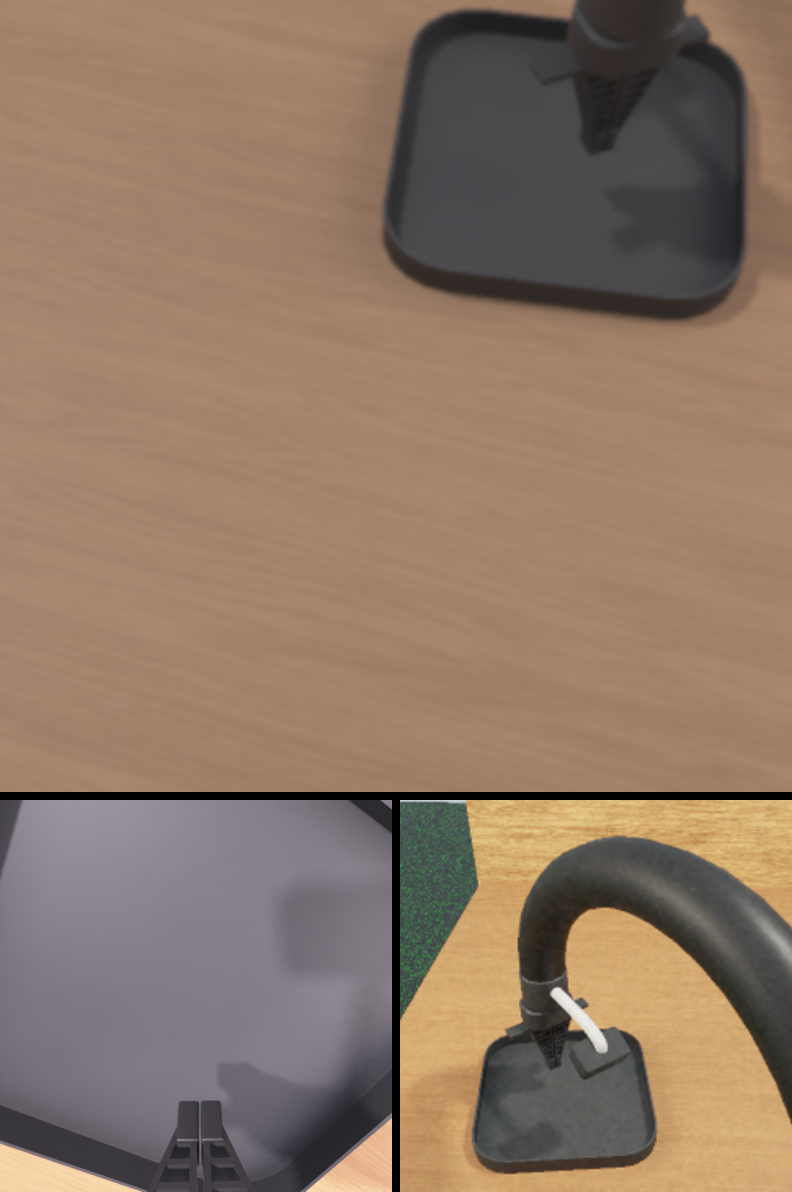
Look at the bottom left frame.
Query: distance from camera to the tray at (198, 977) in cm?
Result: 16.5 cm
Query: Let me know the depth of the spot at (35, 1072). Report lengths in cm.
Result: 19.6 cm
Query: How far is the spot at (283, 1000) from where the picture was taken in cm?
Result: 17.0 cm
